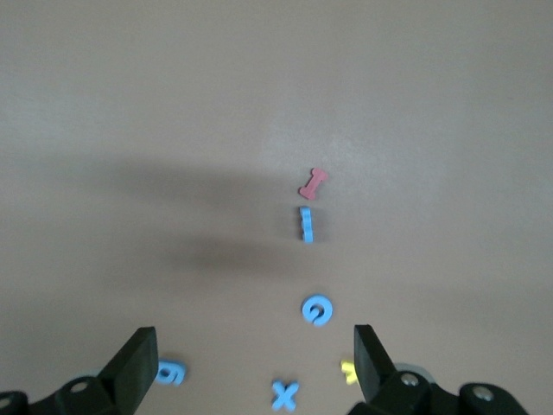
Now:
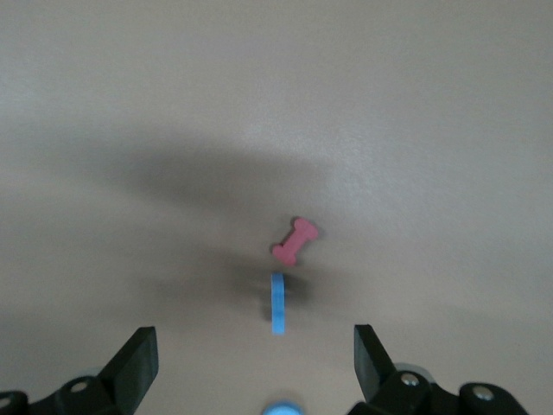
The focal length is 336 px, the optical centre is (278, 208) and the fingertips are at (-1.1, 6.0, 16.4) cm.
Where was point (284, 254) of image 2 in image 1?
[307, 191]
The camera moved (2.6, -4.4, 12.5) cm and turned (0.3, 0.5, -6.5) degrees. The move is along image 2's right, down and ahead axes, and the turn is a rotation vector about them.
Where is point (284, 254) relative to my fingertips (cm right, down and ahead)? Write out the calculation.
Same point in image 1: (307, 191)
Lens distortion: small
With the camera's turn undone = (307, 191) rotated by (-0.3, -0.5, 6.5) degrees = (306, 196)
Parallax in y = 196 − 254 = -58 px
Pixels from centre = 196 − 208 = -12 px
Depth = (focal length × move down − pixels from centre × move ahead) ÷ parallax = (336 × (-4.4) − (-12) × 12.5) ÷ (-58) = (-1478.4 − (-150)) ÷ (-58) = -1328.4 ÷ (-58) = 22.9 cm
Right of the camera = (x − centre x) × depth ÷ focal length = (284 − 278) × 22.9 ÷ 336 = 0.4 cm
Down from the camera = (y − centre y) × depth ÷ focal length = (254 − 208) × 22.9 ÷ 336 = 3.1 cm
From the fingertips = (right, down, depth) − fingertips = (0.4, 3.1, 22.9) − (-1.1, 6.0, 16.4) = (1.5, -2.9, 6.5) cm
Between the fingers? no
